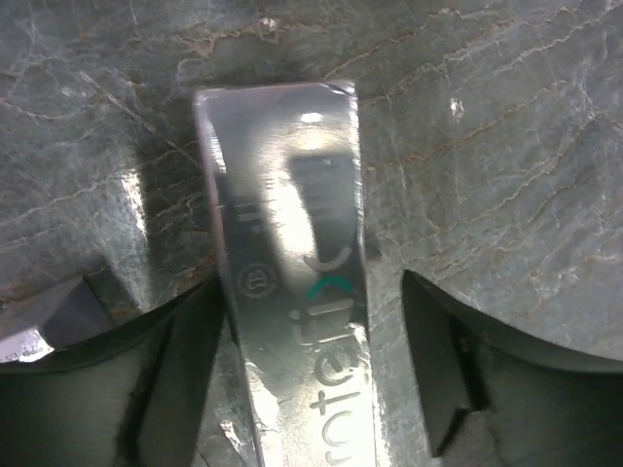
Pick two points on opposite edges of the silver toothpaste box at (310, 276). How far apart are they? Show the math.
Real span ≈ 4.6 cm
Edge pixels: (223, 281), (364, 273)
Span in pixels = sqrt((364 - 223)^2 + (281 - 273)^2) = 141 px
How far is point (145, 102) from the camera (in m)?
0.129
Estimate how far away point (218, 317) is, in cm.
13.8
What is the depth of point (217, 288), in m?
0.138
